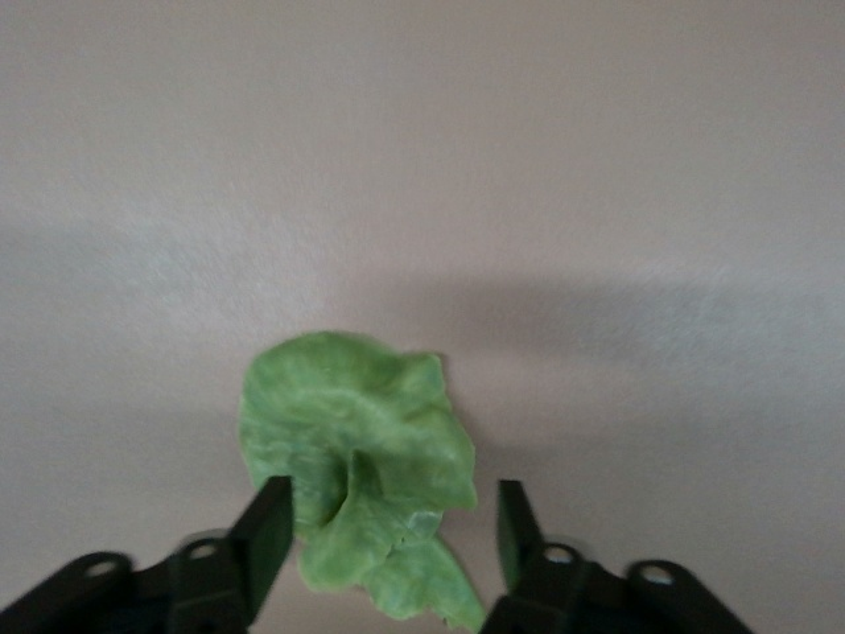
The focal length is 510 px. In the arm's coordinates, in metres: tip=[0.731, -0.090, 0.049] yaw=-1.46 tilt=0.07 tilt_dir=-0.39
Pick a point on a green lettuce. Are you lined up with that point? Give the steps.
Green lettuce: pixel (345, 415)
Where the gripper would land: (397, 478)
Gap right in the picture ≈ -0.019 m
Gap up in the picture ≈ 0.025 m
Picture right, in the arm's axes = (cos(yaw), sin(yaw)) = (cos(-1.46), sin(-1.46)) = (0.111, -0.994)
Picture up, in the arm's axes = (-sin(yaw), cos(yaw)) = (0.994, 0.111)
Move = gap right · picture right + gap up · picture up = -0.019 · (0.111, -0.994) + 0.025 · (0.994, 0.111) = (0.023, 0.022) m
Goal = tip + move = (0.731, -0.090) + (0.023, 0.022) = (0.754, -0.068) m
Distance to move = √(0.023² + 0.022²) = 0.032 m
Lined up (within 0.02 m)? 0.032 ≥ 0.02, so no
